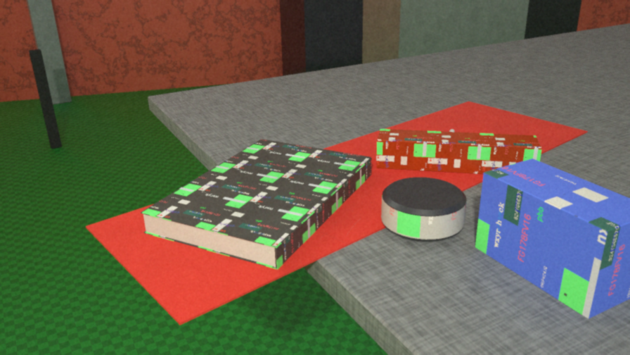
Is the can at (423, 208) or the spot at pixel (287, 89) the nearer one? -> It looks like the can at (423, 208) is nearer.
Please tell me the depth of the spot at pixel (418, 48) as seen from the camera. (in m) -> 2.552 m from the camera.
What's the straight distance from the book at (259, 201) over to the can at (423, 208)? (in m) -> Approximately 0.168 m.
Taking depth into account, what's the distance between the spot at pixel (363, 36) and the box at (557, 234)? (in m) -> It's about 2.379 m.
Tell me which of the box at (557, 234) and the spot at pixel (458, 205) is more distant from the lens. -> That would be the spot at pixel (458, 205).
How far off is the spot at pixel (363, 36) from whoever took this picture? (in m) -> Roughly 2.720 m.
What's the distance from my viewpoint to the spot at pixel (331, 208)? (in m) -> It's about 0.607 m away.
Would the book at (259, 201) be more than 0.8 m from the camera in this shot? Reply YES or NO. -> NO.
